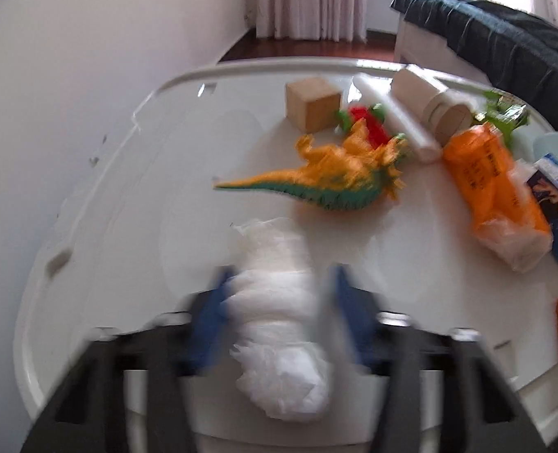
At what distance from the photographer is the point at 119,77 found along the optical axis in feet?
1.443

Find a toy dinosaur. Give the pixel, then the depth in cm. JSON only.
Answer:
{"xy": [336, 177], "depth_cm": 13.5}

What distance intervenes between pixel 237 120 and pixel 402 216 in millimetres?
168

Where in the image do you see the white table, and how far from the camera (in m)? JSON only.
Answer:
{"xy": [127, 200], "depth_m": 0.172}

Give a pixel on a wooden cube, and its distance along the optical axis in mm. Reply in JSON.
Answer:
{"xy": [313, 105], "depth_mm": 182}

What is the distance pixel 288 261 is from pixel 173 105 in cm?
24.5

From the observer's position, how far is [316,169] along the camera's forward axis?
0.139 meters

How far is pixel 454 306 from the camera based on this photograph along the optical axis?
4.43 inches

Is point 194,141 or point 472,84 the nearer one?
point 194,141

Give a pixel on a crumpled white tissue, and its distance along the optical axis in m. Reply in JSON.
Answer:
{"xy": [278, 314], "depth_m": 0.094}

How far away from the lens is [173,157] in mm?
196

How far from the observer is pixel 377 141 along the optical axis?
0.573 feet

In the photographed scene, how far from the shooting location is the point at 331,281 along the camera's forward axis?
13.0cm

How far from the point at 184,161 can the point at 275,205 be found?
0.294 feet

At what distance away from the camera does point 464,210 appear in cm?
14.9

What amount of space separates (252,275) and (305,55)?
154.8 cm

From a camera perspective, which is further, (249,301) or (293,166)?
(293,166)

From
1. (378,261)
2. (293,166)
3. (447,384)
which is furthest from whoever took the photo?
(293,166)

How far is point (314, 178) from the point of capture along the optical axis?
0.452 ft

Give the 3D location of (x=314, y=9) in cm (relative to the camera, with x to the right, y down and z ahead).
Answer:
(23.2, -146.4, 122.9)

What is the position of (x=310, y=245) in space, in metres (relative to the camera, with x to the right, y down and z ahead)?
(0.018, 0.011, 0.144)
